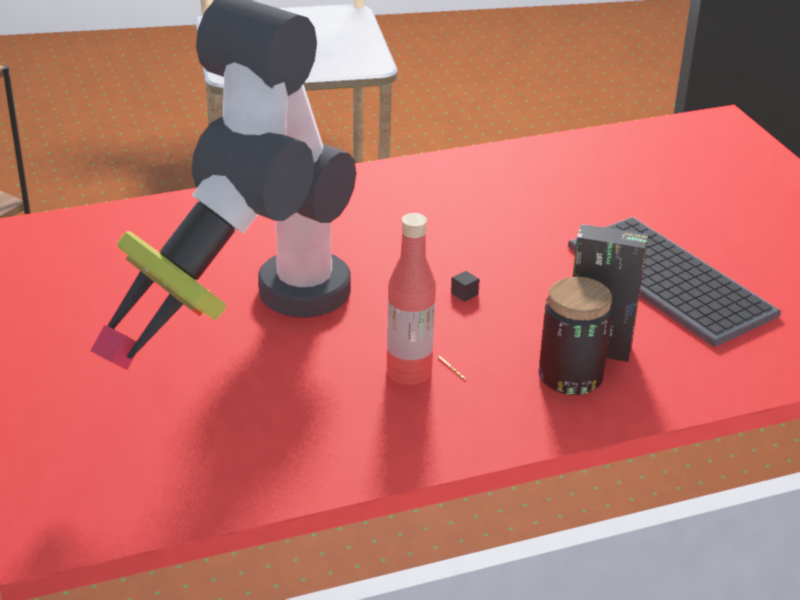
> Tell me if the jar at <575, 335> would slide into a 20 centimetres opening without touching the sides. (yes/no)
yes
> Give me the width of the bottle at <411, 307>, please. In cm, please. Leave out the unit.
6
> Quick check: how far is the bottle at <411, 307> from the jar at <575, 335> (cm)? Leave out the unit.
21
